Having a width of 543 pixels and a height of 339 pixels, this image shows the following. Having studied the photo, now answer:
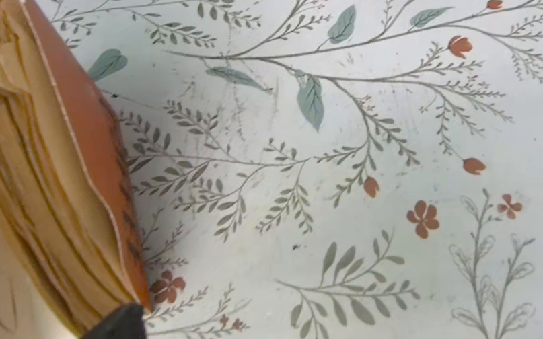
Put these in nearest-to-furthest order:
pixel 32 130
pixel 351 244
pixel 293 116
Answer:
pixel 32 130 → pixel 351 244 → pixel 293 116

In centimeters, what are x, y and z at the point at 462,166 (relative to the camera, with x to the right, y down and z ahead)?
(10.4, -0.1, 23.6)

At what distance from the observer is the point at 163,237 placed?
0.844ft

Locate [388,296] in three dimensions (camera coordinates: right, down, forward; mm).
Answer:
(57, 55, 225)

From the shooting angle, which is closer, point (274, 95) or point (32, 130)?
point (32, 130)

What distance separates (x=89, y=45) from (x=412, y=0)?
0.682 feet

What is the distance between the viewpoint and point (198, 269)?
24.8cm

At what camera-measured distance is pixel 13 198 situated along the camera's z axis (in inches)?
7.58

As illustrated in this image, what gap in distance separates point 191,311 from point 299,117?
10.4 cm

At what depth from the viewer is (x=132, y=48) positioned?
0.30 metres

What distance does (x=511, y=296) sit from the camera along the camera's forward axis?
212 millimetres

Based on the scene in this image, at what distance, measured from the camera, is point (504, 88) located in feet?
0.80

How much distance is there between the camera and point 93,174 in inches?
7.65

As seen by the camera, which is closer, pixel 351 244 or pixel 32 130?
pixel 32 130

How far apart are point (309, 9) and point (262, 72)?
5.2 cm

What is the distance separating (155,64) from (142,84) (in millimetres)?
14

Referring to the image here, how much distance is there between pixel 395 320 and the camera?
221 mm

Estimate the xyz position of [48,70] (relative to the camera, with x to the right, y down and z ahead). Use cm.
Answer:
(-7.5, -3.4, 17.7)

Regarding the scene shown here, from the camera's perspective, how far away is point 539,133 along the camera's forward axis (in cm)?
23.2

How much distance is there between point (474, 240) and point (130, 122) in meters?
0.20

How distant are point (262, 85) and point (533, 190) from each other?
0.537 ft

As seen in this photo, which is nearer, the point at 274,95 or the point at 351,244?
the point at 351,244

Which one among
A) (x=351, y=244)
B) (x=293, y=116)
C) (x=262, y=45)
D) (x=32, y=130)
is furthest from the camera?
(x=262, y=45)
